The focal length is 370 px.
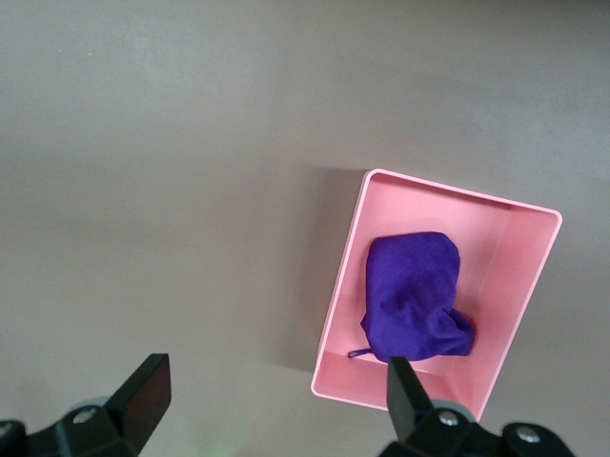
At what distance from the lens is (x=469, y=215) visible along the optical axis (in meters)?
0.542

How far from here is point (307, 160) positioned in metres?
0.530

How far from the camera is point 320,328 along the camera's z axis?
0.599 m

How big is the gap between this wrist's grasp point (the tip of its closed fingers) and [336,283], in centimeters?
36.0

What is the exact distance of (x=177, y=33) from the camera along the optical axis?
494 millimetres

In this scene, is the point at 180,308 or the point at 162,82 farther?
the point at 180,308

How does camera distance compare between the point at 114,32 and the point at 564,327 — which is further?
the point at 564,327

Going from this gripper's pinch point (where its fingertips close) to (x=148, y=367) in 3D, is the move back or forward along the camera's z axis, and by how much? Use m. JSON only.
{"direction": "back", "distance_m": 0.029}

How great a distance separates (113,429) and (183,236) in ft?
1.577

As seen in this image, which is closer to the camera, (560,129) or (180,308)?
(560,129)

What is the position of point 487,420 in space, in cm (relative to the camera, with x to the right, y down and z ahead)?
(31.1, 32.9, 63.0)

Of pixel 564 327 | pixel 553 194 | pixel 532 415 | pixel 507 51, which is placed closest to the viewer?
pixel 507 51

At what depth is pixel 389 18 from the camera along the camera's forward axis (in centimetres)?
48.0

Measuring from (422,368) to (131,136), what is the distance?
58.4 cm

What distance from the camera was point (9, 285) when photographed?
601mm

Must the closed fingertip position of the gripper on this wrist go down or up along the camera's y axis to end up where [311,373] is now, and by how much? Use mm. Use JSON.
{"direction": "down", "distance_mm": 183}

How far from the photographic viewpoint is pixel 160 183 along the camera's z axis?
54.5 cm

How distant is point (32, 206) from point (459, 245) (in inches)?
25.86

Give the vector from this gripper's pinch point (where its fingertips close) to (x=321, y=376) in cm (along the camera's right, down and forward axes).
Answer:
(3.2, 15.9, 38.4)

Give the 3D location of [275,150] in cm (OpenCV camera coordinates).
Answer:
(-4.5, -11.3, 52.8)

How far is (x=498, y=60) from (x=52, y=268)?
2.400 feet

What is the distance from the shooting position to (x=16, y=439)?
99mm

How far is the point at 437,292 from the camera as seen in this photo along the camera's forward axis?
553 mm

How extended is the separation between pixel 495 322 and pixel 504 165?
225mm

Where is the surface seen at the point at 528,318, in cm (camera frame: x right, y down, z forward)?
(35.1, 14.0, 58.0)

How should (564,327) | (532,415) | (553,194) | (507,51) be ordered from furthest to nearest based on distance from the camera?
(532,415)
(564,327)
(553,194)
(507,51)

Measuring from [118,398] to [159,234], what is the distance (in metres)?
0.482
